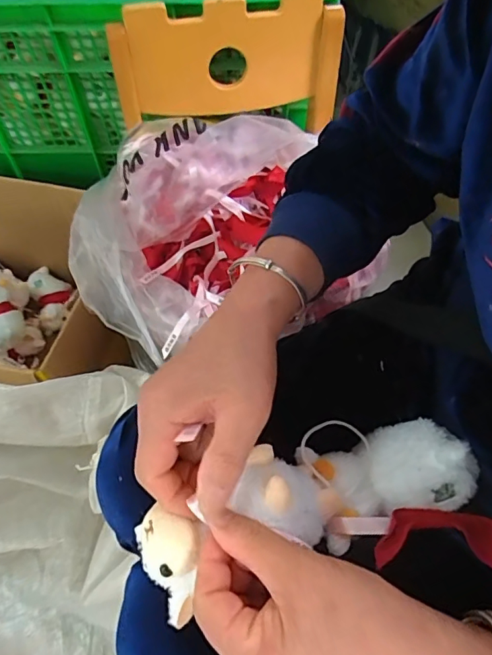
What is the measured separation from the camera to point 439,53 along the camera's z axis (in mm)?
304

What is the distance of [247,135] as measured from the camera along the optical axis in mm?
601

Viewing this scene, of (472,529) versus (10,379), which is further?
(10,379)

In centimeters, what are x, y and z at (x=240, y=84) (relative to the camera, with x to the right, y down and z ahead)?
(-0.7, -31.9, 60.0)

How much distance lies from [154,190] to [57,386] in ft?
0.92

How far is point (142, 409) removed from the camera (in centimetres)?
27.9

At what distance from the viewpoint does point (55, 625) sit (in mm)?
690

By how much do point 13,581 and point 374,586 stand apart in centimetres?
64.8

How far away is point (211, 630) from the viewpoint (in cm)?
24.6

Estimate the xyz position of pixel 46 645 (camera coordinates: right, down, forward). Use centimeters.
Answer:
(-27.0, 42.6, 68.4)

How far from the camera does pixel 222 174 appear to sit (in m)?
0.61

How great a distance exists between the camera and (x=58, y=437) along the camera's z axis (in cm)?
63.0

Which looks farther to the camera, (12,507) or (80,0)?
(12,507)

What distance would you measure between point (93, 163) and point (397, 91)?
1.894 feet

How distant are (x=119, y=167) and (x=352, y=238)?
0.40 m

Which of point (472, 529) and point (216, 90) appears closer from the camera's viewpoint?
point (472, 529)

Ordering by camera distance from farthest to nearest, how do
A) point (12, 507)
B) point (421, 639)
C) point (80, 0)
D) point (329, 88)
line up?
point (12, 507)
point (329, 88)
point (80, 0)
point (421, 639)

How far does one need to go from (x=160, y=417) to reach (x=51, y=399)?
14.01 inches

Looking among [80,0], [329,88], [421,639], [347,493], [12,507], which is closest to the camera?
[421,639]

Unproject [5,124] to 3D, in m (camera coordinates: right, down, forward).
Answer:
(-0.367, -0.312, 0.703)

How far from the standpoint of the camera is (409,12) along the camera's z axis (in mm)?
785

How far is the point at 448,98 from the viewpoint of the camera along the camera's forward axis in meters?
0.31

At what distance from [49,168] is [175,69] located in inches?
13.17
